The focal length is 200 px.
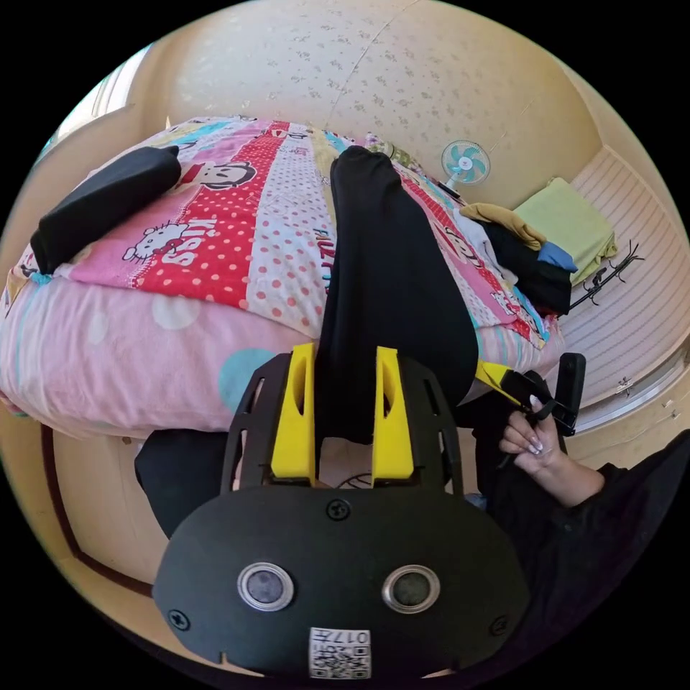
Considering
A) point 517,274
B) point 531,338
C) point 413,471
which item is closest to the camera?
point 413,471

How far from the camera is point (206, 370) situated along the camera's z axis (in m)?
0.153

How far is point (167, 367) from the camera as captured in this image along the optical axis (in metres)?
0.135

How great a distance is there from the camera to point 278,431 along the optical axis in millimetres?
73

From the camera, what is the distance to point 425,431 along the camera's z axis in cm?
7.4

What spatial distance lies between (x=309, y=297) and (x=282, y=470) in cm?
18.7

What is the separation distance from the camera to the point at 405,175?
94.2 cm

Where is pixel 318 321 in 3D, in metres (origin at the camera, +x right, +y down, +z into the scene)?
(-0.033, -0.033, 0.214)

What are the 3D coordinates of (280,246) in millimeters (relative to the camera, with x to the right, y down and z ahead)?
(-88, -138, 235)

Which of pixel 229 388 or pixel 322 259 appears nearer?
pixel 229 388

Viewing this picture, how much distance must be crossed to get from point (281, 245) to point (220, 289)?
0.109 meters

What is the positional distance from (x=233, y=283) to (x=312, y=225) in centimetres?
18.0

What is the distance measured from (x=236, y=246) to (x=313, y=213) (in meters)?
0.169

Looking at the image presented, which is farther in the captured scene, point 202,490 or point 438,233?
point 438,233

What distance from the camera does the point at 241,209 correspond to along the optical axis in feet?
0.804

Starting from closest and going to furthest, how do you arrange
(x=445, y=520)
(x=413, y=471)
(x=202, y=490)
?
(x=445, y=520)
(x=413, y=471)
(x=202, y=490)

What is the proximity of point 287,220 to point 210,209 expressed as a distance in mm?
131

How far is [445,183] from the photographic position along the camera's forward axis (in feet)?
4.378

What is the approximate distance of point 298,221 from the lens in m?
0.278

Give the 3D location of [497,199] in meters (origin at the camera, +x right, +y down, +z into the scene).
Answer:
(1.707, -1.761, 1.545)

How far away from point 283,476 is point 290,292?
0.185 meters

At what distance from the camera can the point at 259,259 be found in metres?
0.208

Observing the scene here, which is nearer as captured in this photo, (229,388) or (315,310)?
(229,388)
